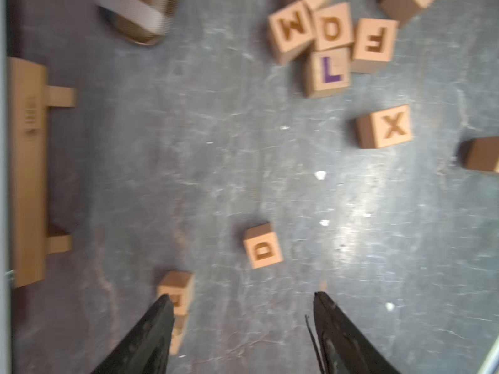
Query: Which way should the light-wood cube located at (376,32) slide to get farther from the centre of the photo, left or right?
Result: Right.
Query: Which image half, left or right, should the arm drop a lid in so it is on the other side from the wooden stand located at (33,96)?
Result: Right.
